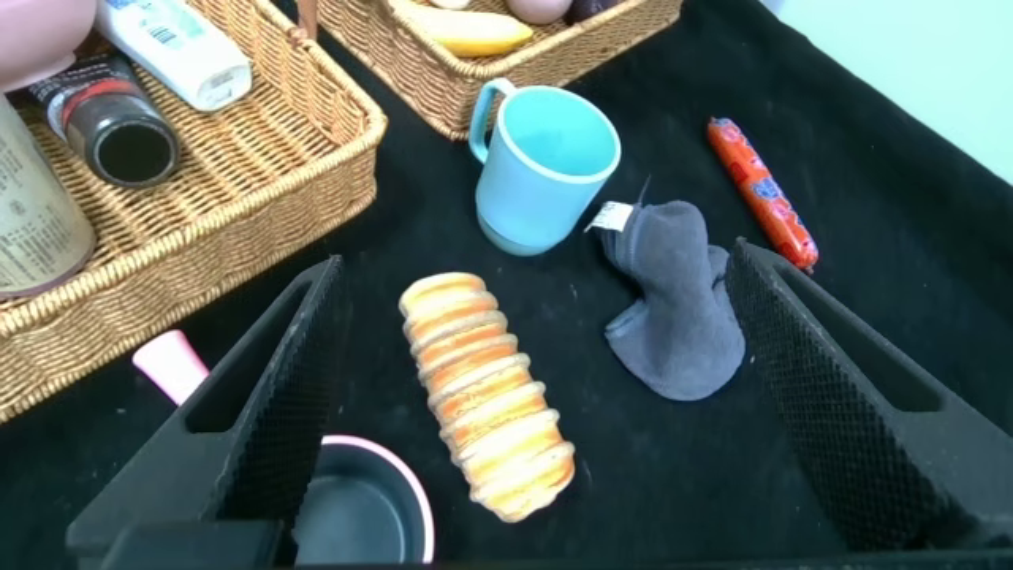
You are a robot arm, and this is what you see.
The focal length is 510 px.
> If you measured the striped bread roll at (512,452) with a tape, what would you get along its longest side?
5.5 inches
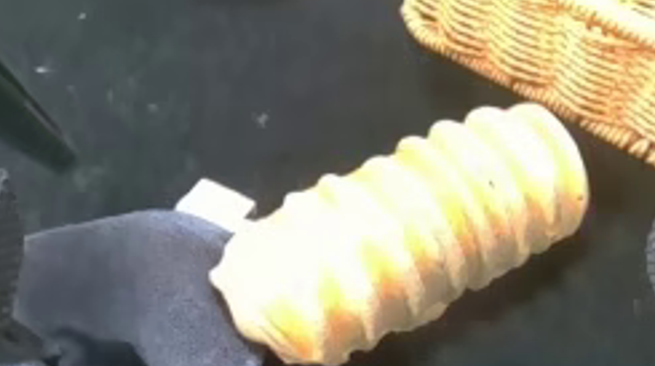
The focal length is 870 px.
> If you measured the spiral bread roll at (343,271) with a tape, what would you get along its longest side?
5.4 inches
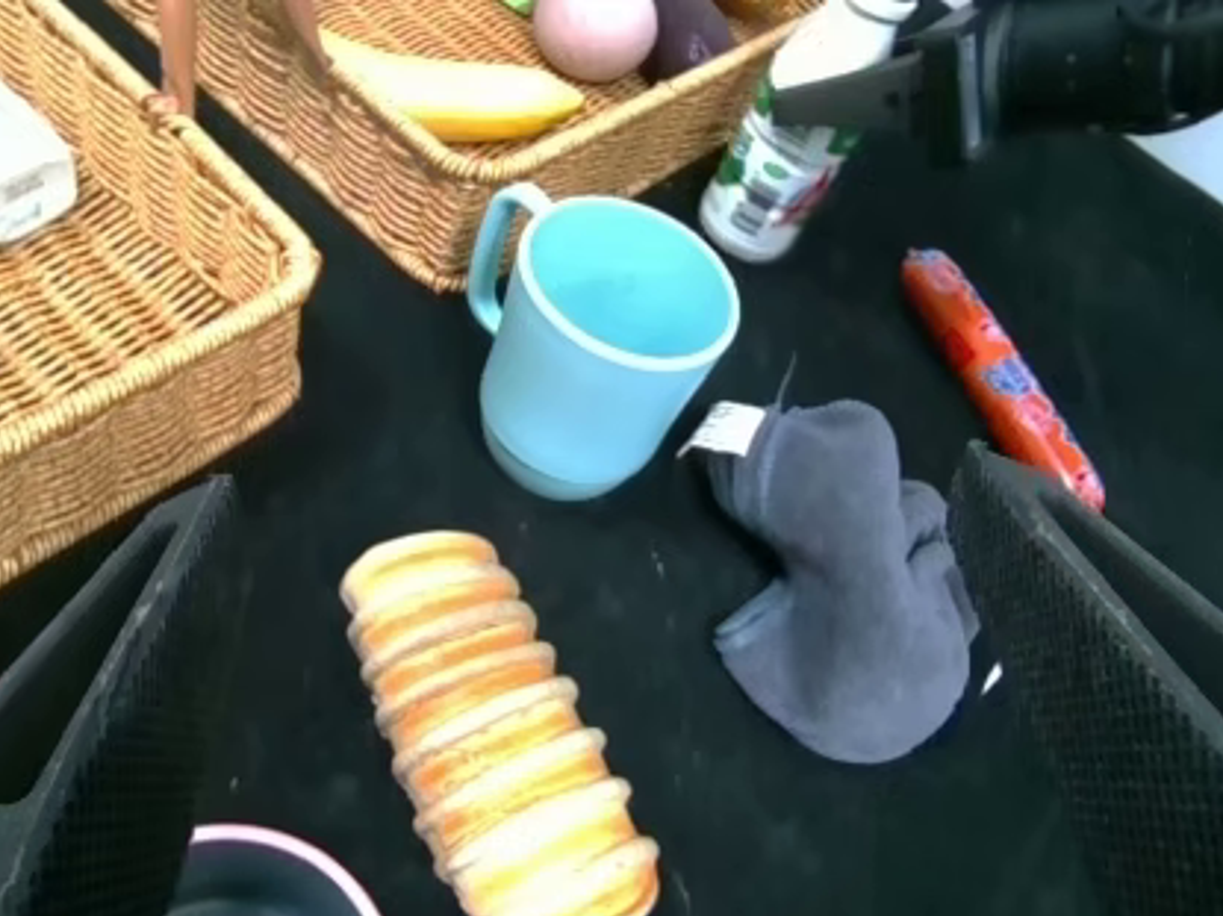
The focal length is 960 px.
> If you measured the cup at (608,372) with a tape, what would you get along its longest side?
4.4 inches
